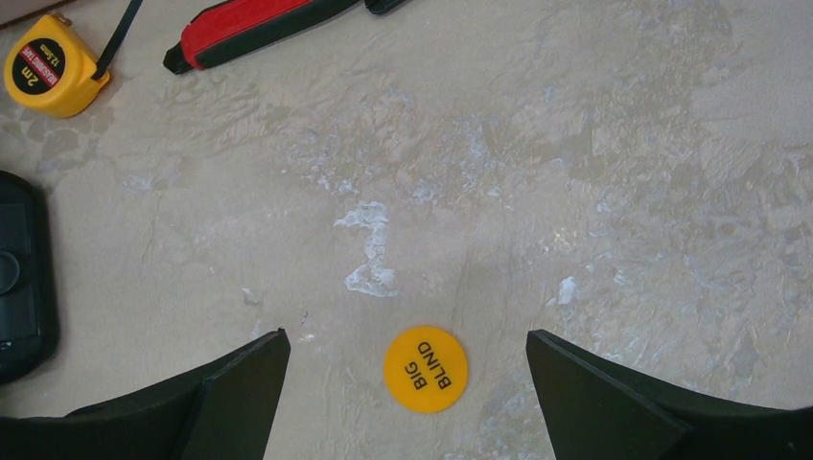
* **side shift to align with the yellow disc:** right: 0.009 m
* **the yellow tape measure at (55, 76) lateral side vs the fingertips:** left
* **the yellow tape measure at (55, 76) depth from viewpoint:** 0.272 m
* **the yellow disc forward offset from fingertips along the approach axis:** 0.046 m
